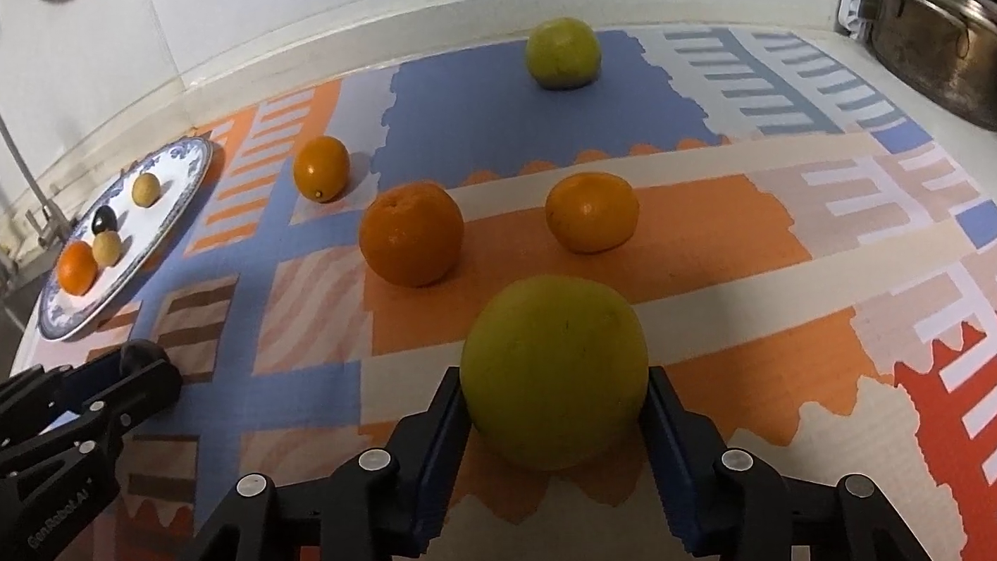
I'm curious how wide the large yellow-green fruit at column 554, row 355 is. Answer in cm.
4.3 centimetres
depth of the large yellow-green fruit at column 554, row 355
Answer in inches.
It's roughly 3.5 inches from the lens.
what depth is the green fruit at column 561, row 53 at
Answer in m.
0.241 metres from the camera.
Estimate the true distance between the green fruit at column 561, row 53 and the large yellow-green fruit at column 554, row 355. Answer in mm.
Just about 210 millimetres.
